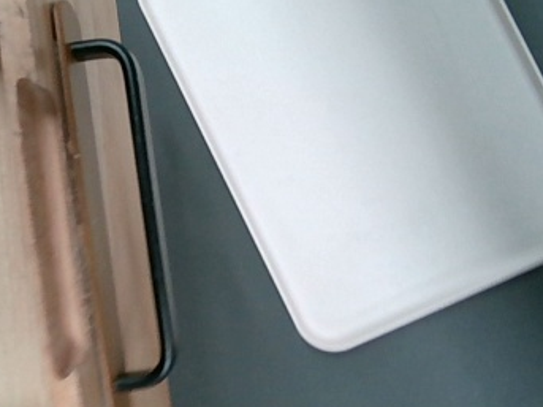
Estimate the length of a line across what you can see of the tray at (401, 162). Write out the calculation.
Actual size ≈ 27.5 cm
Edges: (220, 167), (512, 21)
Apparent size = √((512 - 220)² + (167 - 21)²) = 326 px
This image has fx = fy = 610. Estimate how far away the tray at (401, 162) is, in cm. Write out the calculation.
Distance = focal length · actual size / apparent size = 610 · 27.5 / 326 = 51.5 cm
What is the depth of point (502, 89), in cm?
51.0
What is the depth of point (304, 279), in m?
0.54
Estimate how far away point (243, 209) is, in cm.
54.3
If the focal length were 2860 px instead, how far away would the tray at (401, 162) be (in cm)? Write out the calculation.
Distance = focal length · actual size / apparent size = 2860 · 27.5 / 326 = 241.3 cm
